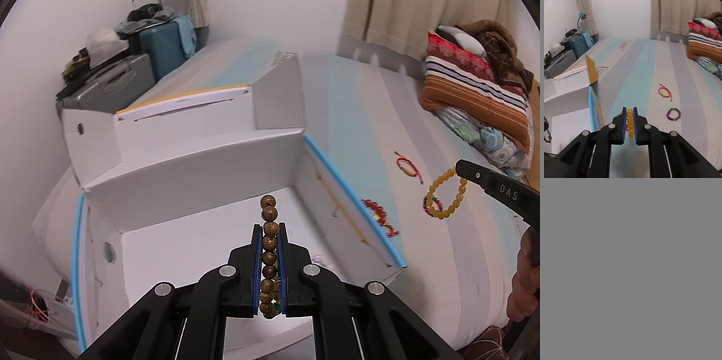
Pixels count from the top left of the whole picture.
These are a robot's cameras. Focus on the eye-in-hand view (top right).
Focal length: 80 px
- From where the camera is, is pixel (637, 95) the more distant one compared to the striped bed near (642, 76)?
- no
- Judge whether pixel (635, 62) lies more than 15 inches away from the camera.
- yes
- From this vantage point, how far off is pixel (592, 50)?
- 86.1 centimetres
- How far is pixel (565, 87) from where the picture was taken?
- 43.8 centimetres
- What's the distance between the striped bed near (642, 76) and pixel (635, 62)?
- 19.3 centimetres
